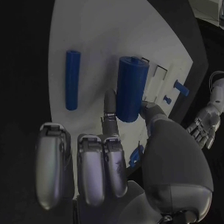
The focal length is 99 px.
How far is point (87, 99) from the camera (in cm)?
12.8
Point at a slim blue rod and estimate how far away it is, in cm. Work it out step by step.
Pixel: (72, 79)
Edge pixels: (70, 110), (73, 50)
Size in pixels = √((73 - 70)² + (110 - 50)²) = 60 px
Real size ≈ 5.2 cm
Depth = focal length × real size / size in pixels = 99 × 5.2 / 60 = 8.6 cm
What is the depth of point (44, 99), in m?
0.089
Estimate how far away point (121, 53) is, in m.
0.122
